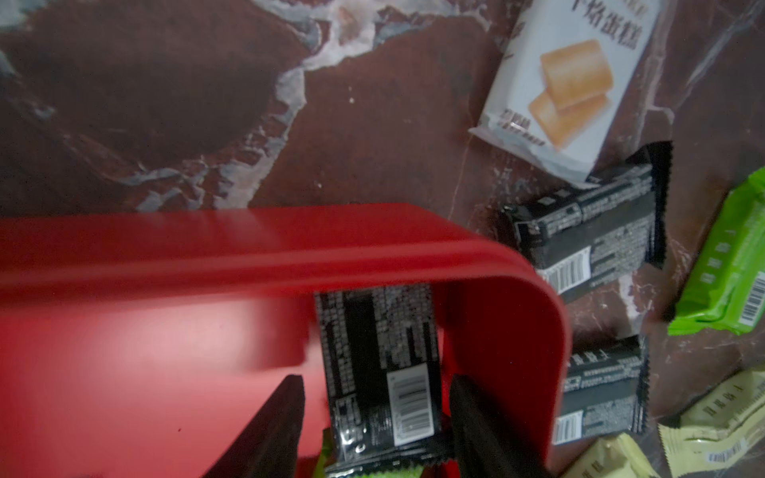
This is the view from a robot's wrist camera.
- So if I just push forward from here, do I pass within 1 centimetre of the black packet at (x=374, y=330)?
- no
